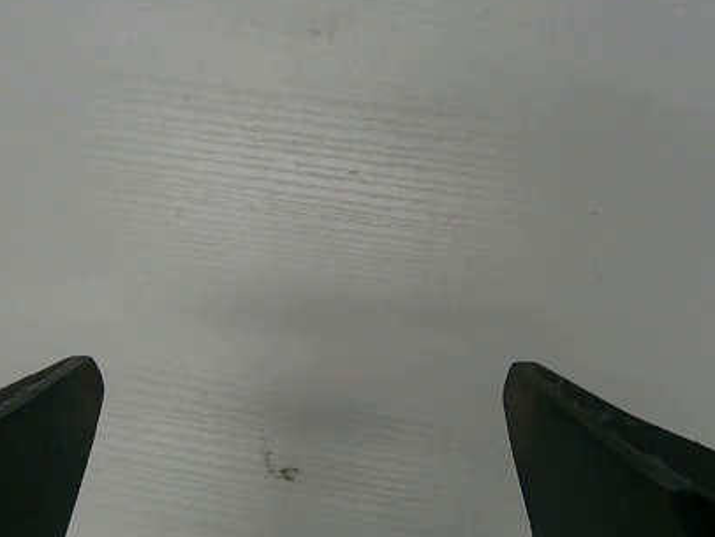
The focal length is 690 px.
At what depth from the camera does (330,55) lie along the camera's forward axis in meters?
0.287

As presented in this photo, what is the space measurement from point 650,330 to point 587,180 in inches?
2.70

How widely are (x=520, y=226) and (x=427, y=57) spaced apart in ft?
0.262

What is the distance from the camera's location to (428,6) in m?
0.289

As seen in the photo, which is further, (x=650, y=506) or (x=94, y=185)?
(x=94, y=185)

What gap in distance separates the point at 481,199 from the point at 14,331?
20.4 centimetres

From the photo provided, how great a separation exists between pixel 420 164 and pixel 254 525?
168mm

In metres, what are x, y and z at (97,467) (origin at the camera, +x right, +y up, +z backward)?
(-0.111, -0.085, -0.285)

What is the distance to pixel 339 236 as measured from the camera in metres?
0.288

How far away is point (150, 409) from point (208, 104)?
130 millimetres

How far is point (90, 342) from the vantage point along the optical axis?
11.18 inches

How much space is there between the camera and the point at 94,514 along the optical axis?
0.934ft

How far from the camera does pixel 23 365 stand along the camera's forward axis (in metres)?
0.283

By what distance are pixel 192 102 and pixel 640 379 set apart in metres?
0.221

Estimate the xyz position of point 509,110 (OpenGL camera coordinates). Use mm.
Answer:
(63, 65, -291)

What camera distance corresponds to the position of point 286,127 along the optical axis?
0.287 m

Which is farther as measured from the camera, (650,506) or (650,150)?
(650,150)

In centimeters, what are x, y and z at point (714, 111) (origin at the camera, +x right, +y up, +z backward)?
(14.8, 6.5, -29.4)

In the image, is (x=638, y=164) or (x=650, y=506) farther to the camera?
(x=638, y=164)

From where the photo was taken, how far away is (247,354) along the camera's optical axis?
11.29 inches

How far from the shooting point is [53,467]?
0.121 m
